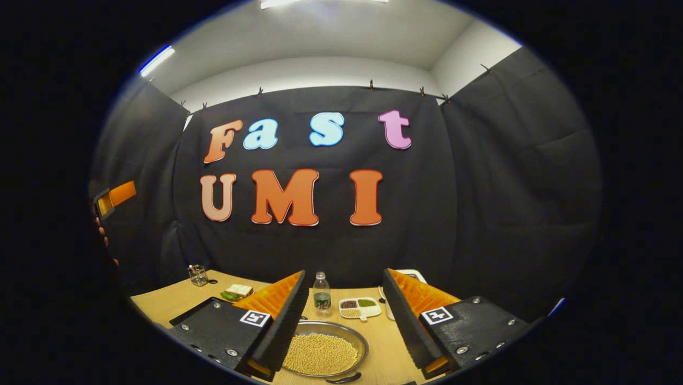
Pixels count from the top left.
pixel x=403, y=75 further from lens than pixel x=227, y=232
yes
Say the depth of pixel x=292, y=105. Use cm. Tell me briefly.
I'd estimate 86.5 cm.
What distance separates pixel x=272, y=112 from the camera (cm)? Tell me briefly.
Somewhere near 87.1 cm.
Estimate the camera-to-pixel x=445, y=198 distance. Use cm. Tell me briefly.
I'd say 81.4 cm.
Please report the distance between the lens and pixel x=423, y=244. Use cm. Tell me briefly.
Estimated at 83.0 cm.
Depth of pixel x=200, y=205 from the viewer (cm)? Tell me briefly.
Depth: 80.7 cm.
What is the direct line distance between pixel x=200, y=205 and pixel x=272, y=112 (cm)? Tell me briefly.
About 78.5 cm apart.
